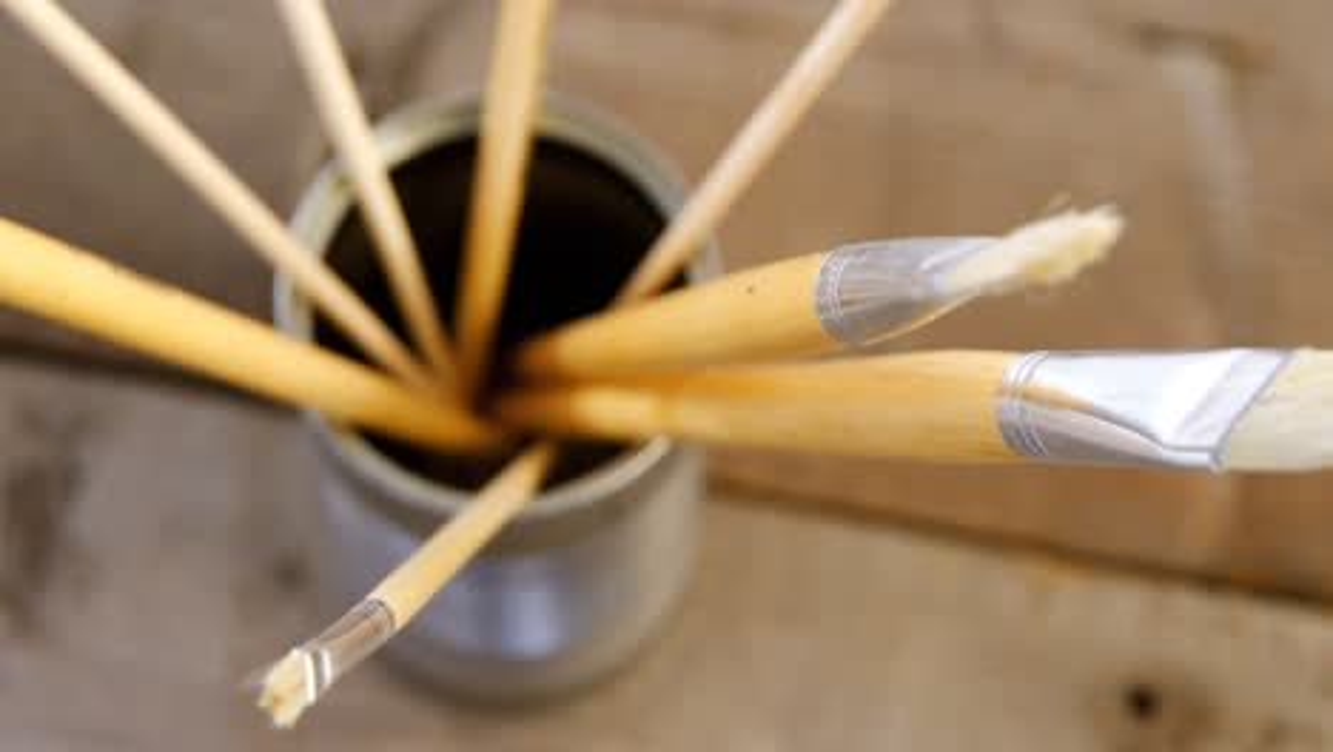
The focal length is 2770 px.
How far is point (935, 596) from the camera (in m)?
0.568
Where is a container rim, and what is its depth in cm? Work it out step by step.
Location: (411, 143)
Edge pixels: (440, 508), (548, 92)
Size in pixels = sqrt((548 - 440)^2 + (508 - 92)^2) = 430 px
Physical size ≈ 7.7 cm
Distance from the camera = focal length * physical size / size in pixels = 2770 * 7.7 / 430 = 49.6 cm
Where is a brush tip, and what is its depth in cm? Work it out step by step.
Location: (1041, 252)
Edge pixels: (949, 283), (1123, 220)
Size in pixels = sqrt((1123 - 949)^2 + (283 - 220)^2) = 185 px
Physical size ≈ 2.3 cm
Distance from the camera = focal length * physical size / size in pixels = 2770 * 2.3 / 185 = 34.4 cm
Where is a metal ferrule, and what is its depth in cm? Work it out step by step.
Location: (1132, 405)
Edge pixels: (998, 417), (1263, 391)
Size in pixels = sqrt((1263 - 998)^2 + (417 - 391)^2) = 266 px
Physical size ≈ 3.4 cm
Distance from the camera = focal length * physical size / size in pixels = 2770 * 3.4 / 266 = 35.4 cm
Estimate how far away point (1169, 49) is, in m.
0.617
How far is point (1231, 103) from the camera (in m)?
0.611
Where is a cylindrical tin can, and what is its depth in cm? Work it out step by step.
Location: (573, 525)
Edge pixels: (471, 103), (534, 696)
Size in pixels = sqrt((534 - 471)^2 + (696 - 103)^2) = 596 px
Physical size ≈ 10.8 cm
Distance from the camera = focal length * physical size / size in pixels = 2770 * 10.8 / 596 = 50.2 cm
